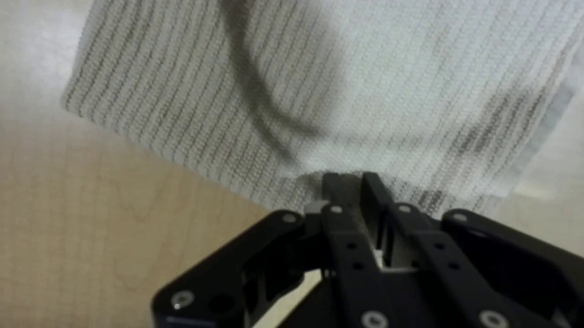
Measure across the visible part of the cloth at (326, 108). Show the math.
Physical size ≈ 25.1 cm
Opposite edges: (65, 108), (564, 108)
Apparent size = 564 - 65 = 499 px
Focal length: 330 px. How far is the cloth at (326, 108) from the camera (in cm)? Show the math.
Distance = focal length * physical size / apparent size = 330 * 25.1 / 499 = 16.6 cm
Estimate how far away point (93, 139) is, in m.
0.187
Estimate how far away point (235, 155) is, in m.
0.174
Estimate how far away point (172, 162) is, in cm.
18.8
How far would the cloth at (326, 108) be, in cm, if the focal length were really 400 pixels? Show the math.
Distance = focal length * physical size / apparent size = 400 * 25.1 / 499 = 20.1 cm
